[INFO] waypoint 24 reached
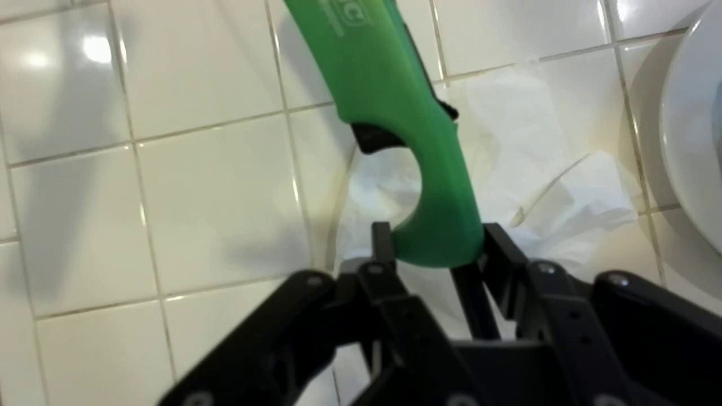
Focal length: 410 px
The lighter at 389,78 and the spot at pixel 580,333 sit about 0.094 m from each other.
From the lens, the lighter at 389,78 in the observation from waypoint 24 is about 0.140 m away.
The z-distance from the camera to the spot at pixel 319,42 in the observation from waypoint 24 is 0.141 m.
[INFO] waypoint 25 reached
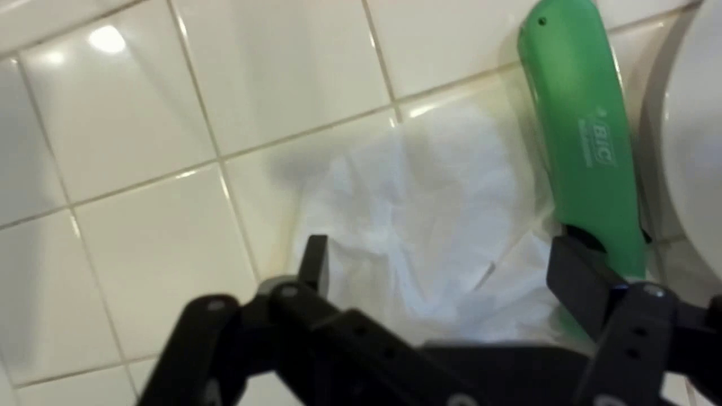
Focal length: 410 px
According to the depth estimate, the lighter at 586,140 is 0.194 m from the camera.
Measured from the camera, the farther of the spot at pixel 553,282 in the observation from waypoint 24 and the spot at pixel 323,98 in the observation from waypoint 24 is the spot at pixel 323,98 in the observation from waypoint 24.
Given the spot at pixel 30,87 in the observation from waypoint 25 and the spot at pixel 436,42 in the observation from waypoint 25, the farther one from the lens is the spot at pixel 30,87 in the observation from waypoint 25.
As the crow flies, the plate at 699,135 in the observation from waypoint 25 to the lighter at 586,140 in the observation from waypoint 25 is 0.053 m.
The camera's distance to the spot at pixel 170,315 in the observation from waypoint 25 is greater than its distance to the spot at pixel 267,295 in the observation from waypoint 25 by 0.157 m.
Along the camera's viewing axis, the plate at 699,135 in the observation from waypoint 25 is 0.194 m out.
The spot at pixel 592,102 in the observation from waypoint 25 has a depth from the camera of 0.192 m.
